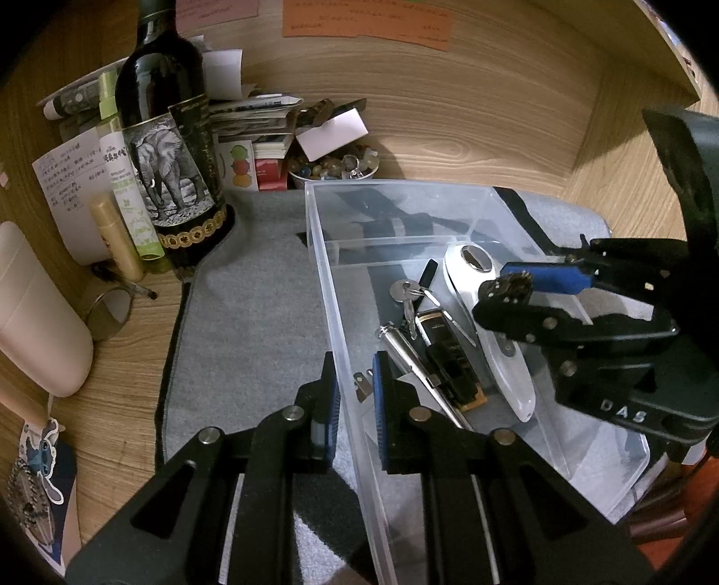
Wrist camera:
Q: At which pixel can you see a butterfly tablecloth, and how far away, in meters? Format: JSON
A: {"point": null, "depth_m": null}
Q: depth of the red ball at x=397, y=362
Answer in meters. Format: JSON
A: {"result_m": null}
Q: Find a silver pen-like tube. Give the pixel, then the depth in meters. Format: JSON
A: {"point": [414, 360], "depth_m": 0.171}
